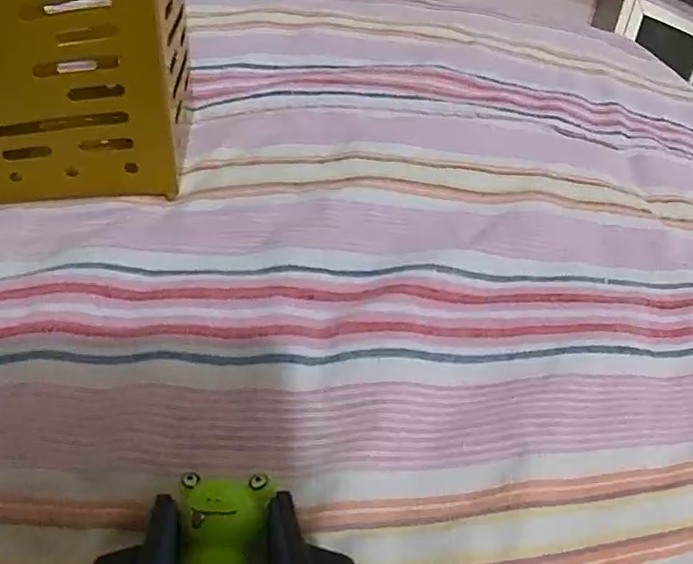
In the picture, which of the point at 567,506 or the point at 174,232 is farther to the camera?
the point at 174,232

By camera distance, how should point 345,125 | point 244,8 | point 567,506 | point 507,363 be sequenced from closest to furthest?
point 567,506
point 507,363
point 345,125
point 244,8

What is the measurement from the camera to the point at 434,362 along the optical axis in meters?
0.149

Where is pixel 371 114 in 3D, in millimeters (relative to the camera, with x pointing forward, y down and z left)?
(233, -74, -13)

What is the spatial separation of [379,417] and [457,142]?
13.9 cm

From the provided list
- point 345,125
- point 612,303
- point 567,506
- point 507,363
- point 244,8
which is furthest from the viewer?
point 244,8

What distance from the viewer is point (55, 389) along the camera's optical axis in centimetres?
12.4

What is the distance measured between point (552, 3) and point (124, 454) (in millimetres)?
1216

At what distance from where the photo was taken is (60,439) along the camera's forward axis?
0.381ft

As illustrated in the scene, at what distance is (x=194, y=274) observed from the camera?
15.7 cm

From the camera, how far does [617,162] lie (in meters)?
0.250

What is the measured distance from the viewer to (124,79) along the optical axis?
15.3cm

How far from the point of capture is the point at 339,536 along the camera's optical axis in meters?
0.113

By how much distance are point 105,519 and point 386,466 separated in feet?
0.224

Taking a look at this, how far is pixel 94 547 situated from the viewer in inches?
3.95

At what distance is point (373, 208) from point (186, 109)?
0.275ft

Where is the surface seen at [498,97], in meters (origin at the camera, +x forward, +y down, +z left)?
(0.267, -0.097, -0.083)

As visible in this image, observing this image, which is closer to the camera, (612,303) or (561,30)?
(612,303)

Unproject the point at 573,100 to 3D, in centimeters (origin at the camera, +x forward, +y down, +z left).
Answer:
(28.6, -10.8, -13.7)

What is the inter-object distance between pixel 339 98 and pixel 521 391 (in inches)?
6.09

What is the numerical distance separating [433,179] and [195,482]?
0.469 feet

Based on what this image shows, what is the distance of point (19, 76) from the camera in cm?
14.3
